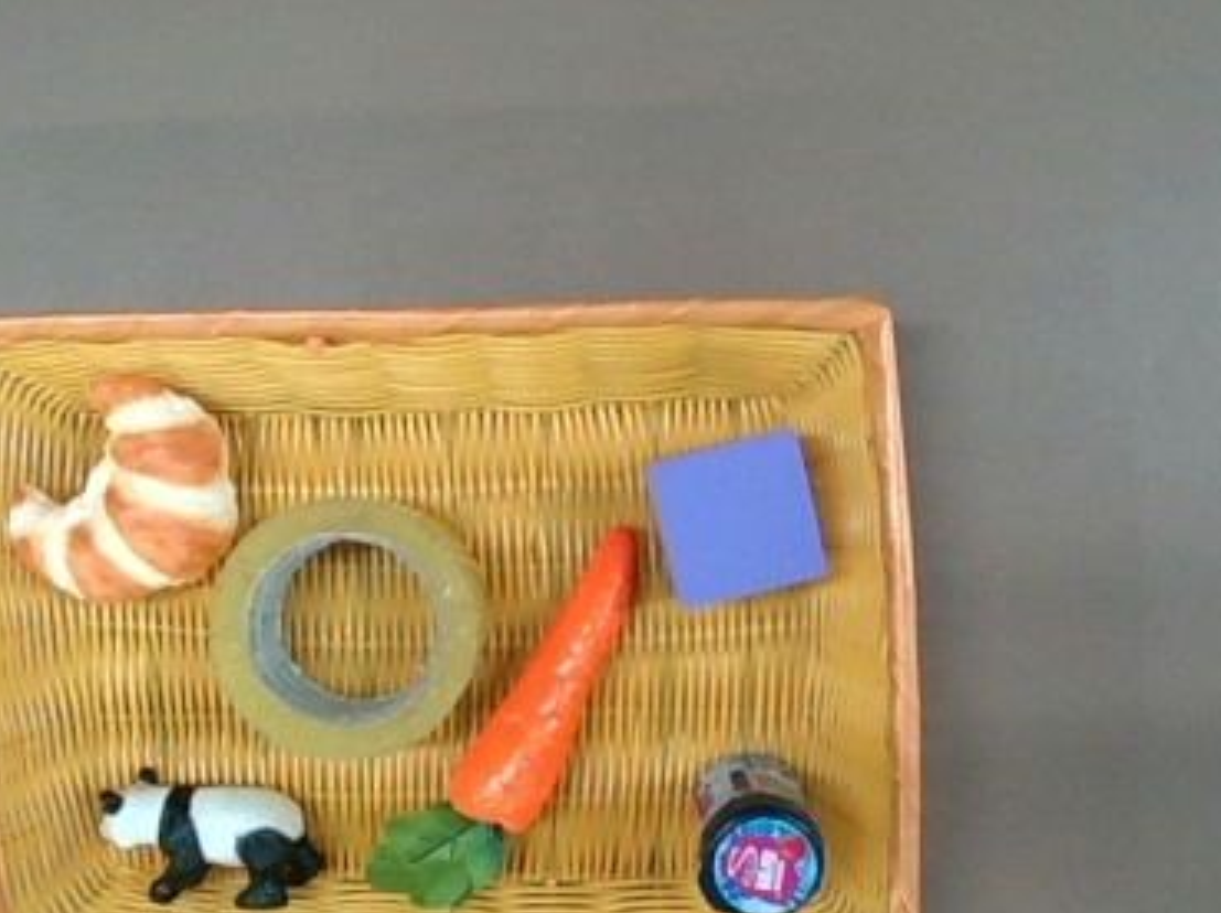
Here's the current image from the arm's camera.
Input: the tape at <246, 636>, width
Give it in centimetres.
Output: 11.7 cm
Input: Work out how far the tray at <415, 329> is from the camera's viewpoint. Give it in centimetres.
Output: 51.5 cm
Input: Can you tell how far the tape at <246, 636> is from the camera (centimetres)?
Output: 53.9 cm
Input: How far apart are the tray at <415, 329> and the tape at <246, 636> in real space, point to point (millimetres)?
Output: 147 mm
